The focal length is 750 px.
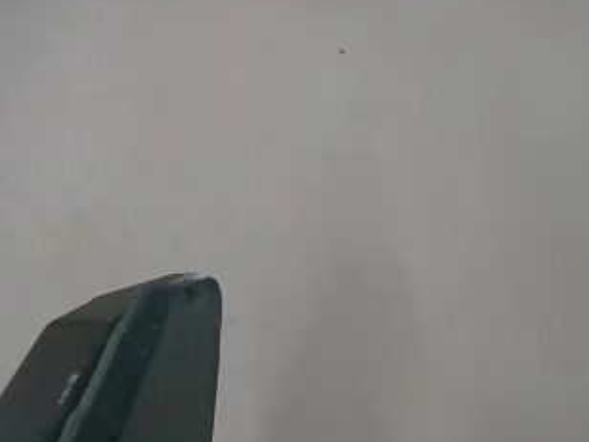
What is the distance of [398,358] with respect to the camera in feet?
0.432

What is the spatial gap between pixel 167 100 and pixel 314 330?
8.4 cm

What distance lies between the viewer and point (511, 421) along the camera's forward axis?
0.120m

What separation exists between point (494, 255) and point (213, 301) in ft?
0.237

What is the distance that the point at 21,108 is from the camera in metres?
0.194

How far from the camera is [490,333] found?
0.134 m

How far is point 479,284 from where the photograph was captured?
5.63 inches

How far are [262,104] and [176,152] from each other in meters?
0.027

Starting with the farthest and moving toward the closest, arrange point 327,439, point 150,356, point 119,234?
point 119,234
point 327,439
point 150,356

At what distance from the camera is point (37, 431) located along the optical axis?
6.4 centimetres

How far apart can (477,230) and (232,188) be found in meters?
0.055

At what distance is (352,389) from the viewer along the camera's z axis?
5.02 inches

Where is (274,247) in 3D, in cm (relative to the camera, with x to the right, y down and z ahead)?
(-0.4, 0.6, 15.4)

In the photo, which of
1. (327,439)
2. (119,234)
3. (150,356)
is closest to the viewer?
(150,356)

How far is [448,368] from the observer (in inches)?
5.10

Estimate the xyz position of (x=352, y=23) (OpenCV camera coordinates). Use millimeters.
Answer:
(17, -57, 218)

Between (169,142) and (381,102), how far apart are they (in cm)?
5.3

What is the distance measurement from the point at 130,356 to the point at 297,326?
0.222 ft

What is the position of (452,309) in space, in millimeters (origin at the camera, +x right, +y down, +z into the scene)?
(30, 17, 139)

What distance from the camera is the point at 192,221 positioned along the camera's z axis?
0.161 m

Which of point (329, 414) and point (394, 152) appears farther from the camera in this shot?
point (394, 152)

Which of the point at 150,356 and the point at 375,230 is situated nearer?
the point at 150,356

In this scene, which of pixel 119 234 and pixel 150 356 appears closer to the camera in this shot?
pixel 150 356
